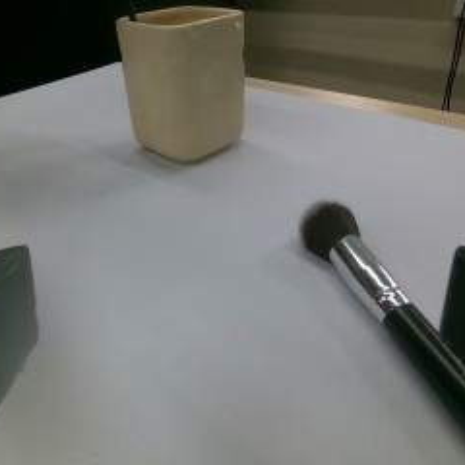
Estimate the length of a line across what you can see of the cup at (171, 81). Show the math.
True span: about 9.6 cm
Opposite edges: (124, 81), (243, 81)
Span in the image = 243 - 124 = 119 px
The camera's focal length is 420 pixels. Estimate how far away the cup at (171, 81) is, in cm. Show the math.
Distance = focal length * true span / span in the image = 420 * 9.6 / 119 = 33.9 cm
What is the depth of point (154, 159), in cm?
36.7
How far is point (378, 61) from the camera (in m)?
1.39
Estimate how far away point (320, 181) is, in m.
0.32
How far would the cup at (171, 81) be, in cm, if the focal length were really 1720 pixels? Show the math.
Distance = focal length * true span / span in the image = 1720 * 9.6 / 119 = 138.8 cm
